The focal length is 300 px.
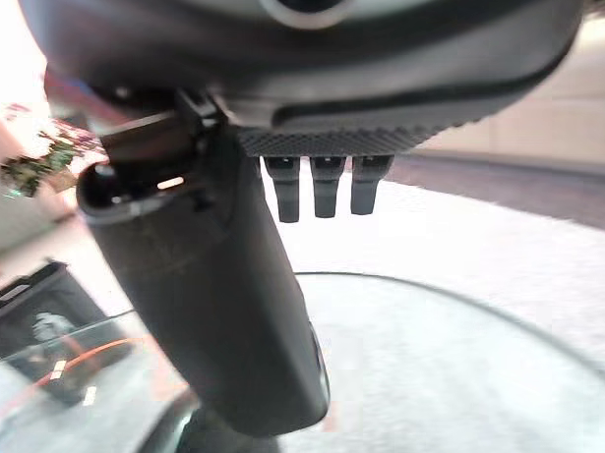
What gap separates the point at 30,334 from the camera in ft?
2.389

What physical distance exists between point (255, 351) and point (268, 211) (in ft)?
0.124

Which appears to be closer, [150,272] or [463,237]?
[150,272]

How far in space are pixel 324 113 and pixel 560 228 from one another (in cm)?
79.8

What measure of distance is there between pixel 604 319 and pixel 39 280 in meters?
1.168

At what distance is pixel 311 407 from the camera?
3.82 inches

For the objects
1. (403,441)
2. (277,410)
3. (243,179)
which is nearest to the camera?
(243,179)

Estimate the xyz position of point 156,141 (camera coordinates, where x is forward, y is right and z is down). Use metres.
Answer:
(0.057, -0.028, -0.016)

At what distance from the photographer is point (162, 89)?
0.170 feet

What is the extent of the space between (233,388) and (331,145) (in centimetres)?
7.3

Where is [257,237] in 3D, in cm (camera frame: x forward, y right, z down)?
(6.9, -1.1, 0.3)

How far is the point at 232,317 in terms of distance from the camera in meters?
0.071

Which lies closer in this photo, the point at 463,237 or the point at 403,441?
the point at 403,441

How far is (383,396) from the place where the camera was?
1.610ft

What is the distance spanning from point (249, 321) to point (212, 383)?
0.024 m

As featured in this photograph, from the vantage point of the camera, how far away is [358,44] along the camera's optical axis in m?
0.046

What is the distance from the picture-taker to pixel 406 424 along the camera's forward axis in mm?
442

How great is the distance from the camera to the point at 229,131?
0.060m

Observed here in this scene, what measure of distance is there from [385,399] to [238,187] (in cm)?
53.6

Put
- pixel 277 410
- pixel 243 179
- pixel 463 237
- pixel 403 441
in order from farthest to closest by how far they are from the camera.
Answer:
1. pixel 463 237
2. pixel 403 441
3. pixel 277 410
4. pixel 243 179

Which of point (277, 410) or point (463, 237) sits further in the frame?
point (463, 237)

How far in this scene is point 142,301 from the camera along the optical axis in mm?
65

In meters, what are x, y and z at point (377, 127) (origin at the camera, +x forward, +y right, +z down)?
(0.063, 0.016, -0.021)
